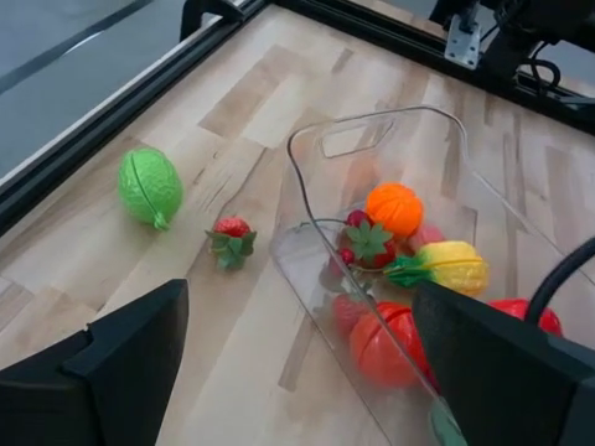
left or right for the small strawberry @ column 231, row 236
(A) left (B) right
(A) left
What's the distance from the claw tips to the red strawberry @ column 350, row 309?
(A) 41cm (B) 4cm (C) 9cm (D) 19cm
(D) 19cm
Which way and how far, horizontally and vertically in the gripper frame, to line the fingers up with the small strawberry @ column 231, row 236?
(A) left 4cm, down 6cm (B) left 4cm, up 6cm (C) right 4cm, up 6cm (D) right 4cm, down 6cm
(A) left 4cm, down 6cm
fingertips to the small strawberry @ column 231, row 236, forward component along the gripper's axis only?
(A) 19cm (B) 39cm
(A) 19cm
